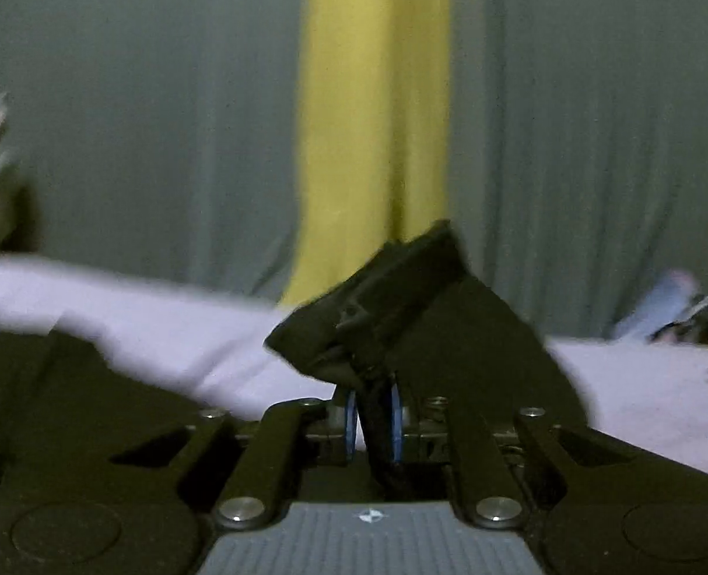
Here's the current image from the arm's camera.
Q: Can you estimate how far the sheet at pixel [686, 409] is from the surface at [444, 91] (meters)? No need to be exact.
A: 0.91 m
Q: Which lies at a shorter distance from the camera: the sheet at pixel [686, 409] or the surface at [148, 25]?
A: the sheet at pixel [686, 409]
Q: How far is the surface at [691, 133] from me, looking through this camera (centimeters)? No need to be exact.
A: 92 cm
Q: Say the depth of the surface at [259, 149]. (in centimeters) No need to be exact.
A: 110 cm
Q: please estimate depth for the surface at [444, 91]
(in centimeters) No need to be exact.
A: 100 cm
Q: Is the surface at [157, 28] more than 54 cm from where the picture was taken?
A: yes
